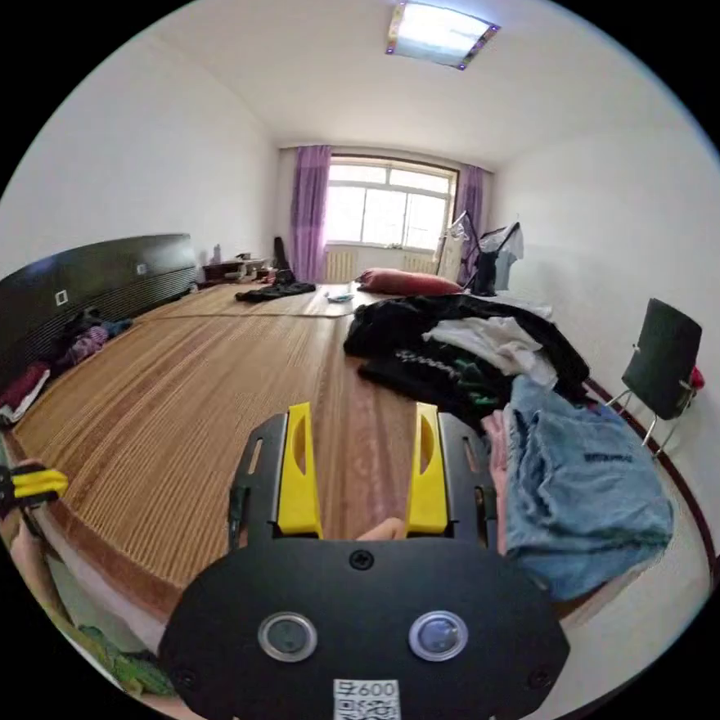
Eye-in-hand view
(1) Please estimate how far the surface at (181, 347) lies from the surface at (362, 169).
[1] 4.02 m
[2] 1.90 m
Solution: [1]
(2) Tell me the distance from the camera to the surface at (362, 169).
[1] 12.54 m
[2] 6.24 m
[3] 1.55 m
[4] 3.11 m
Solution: [4]
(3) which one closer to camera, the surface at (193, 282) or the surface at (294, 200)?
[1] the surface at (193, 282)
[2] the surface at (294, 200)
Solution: [1]
